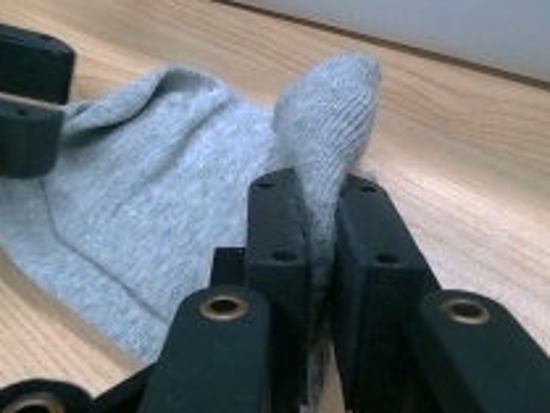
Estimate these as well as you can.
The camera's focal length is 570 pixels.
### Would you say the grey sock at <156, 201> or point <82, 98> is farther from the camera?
It would be point <82, 98>.

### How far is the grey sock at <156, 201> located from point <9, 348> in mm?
They're about 60mm apart.

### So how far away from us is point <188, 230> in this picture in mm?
Maybe 171mm.

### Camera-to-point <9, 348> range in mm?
163mm from the camera.

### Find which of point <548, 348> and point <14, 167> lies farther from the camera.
Point <14, 167> sits farther back.

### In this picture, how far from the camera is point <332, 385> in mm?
That's 132mm.

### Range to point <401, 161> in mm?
Somewhere near 176mm.

